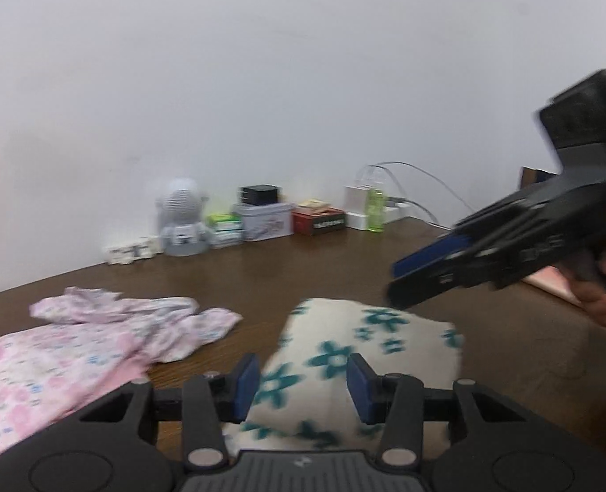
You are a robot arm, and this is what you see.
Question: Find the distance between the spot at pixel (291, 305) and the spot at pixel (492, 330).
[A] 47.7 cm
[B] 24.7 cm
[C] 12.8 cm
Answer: B

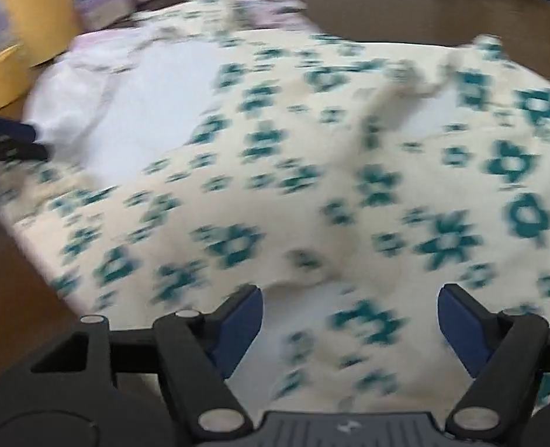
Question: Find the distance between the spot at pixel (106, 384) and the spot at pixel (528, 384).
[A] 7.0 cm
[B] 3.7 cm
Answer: A

